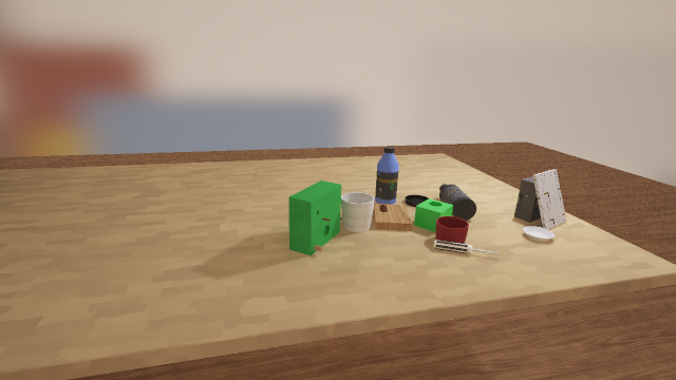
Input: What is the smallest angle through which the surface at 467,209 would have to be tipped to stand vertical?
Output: 0°.
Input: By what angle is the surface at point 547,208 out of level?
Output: 68°.
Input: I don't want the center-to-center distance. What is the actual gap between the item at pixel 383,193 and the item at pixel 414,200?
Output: 0.025 m.
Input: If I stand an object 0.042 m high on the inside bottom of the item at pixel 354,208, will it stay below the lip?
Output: Yep.
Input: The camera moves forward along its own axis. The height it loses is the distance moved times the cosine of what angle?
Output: 70°.
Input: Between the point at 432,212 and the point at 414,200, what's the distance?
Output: 0.204 m.
